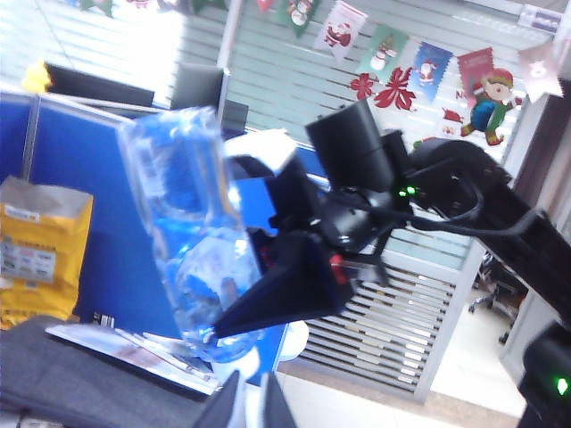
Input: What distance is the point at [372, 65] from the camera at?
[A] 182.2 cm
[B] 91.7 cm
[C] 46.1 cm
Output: [A] 182.2 cm
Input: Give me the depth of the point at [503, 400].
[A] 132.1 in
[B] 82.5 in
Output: [B] 82.5 in
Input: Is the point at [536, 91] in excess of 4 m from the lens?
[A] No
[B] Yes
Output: [A] No
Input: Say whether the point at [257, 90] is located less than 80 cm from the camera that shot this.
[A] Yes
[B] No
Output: [B] No
